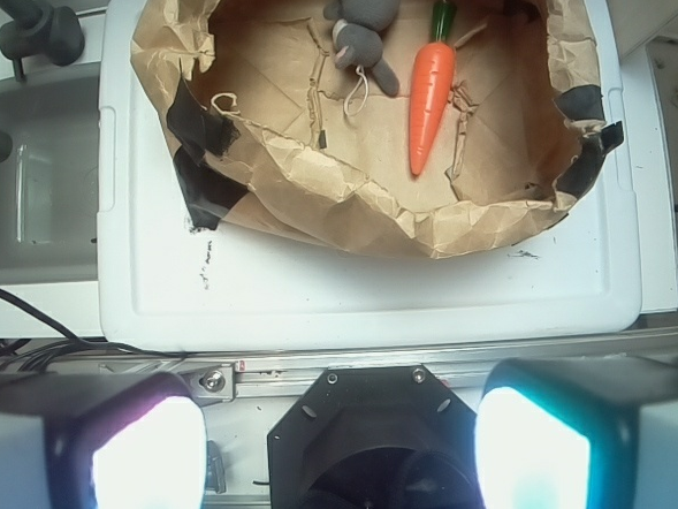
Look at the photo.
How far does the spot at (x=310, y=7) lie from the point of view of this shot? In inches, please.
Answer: 11.1 in.
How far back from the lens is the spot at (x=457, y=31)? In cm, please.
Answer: 27.9 cm.
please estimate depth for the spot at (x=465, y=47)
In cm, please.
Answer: 27.8 cm.
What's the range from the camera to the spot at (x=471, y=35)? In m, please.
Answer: 0.276 m.
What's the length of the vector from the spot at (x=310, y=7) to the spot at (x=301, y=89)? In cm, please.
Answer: 6.5 cm.
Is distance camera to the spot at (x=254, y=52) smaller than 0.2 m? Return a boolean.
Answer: False
